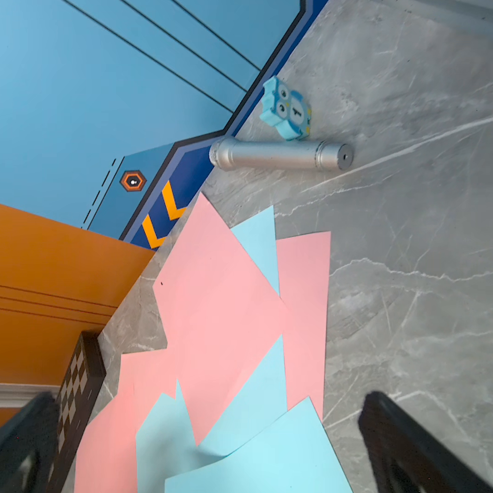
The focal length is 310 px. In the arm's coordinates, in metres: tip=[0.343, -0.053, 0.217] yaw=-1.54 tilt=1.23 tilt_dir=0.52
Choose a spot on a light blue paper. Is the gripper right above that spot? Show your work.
Light blue paper: at (282, 473)
Going straight down, the gripper lands at: (467, 418)
Gap right in the picture ≈ -0.164 m
Gap up in the picture ≈ -0.042 m
Picture right, in the arm's axes = (cos(yaw), sin(yaw)) = (cos(-1.54), sin(-1.54)) = (0.031, -1.000)
Picture up, in the arm's axes = (-sin(yaw), cos(yaw)) = (1.000, 0.031)
Move = gap right × picture right + gap up × picture up = -0.164 × (0.031, -1.000) + (-0.042) × (1.000, 0.031) = (-0.047, 0.163) m
Target = tip + move = (0.343, -0.053) + (-0.047, 0.163) = (0.296, 0.110) m
Distance to move = √((-0.047)² + 0.163²) = 0.170 m
Lined up (within 0.02 m)? 0.170 ≥ 0.02, so no
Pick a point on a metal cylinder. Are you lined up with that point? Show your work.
Metal cylinder: at (233, 154)
Going straight down, the gripper lands at: (467, 418)
Gap right in the picture ≈ -0.166 m
Gap up in the picture ≈ 0.313 m
Picture right, in the arm's axes = (cos(yaw), sin(yaw)) = (cos(-1.54), sin(-1.54)) = (0.031, -1.000)
Picture up, in the arm's axes = (-sin(yaw), cos(yaw)) = (1.000, 0.031)
Move = gap right × picture right + gap up × picture up = -0.166 × (0.031, -1.000) + 0.313 × (1.000, 0.031) = (0.308, 0.176) m
Target = tip + move = (0.343, -0.053) + (0.308, 0.176) = (0.651, 0.123) m
Distance to move = √(0.308² + 0.176²) = 0.355 m
Lined up (within 0.02 m)? 0.355 ≥ 0.02, so no
